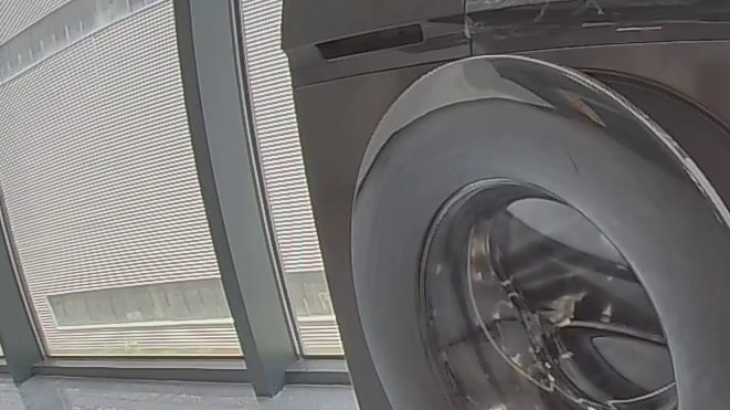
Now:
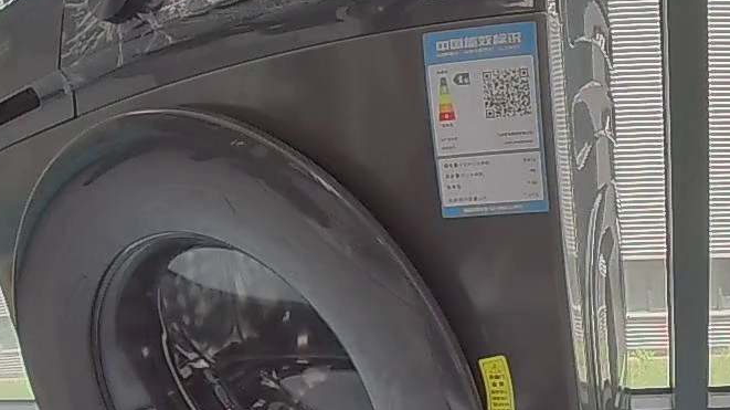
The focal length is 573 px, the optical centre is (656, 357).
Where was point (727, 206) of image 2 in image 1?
out of view
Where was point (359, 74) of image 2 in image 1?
out of view
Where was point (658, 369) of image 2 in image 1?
out of view
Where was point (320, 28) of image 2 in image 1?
out of view
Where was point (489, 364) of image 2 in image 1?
out of view
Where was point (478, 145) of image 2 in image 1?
out of view
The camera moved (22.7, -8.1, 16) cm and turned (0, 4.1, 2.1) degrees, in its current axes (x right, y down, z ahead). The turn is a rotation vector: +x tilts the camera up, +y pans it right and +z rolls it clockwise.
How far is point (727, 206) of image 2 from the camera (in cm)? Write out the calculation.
Same point in image 1: out of view, so can't triangulate
Depth ~ 107.6 cm
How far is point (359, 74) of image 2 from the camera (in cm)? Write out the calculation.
Same point in image 1: out of view, so can't triangulate
Depth ~ 29.6 cm
